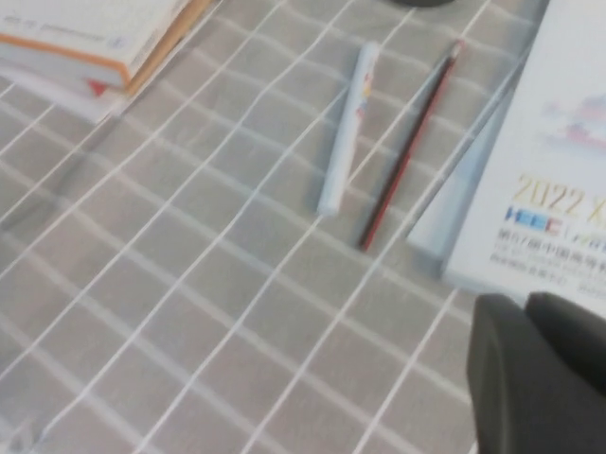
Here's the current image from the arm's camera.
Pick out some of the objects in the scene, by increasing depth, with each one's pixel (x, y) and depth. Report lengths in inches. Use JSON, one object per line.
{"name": "white book", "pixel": [535, 220], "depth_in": 13.2}
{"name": "white book", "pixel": [435, 234], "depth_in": 14.0}
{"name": "white pen", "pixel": [338, 171], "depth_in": 14.9}
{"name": "white book", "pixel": [107, 42], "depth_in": 16.5}

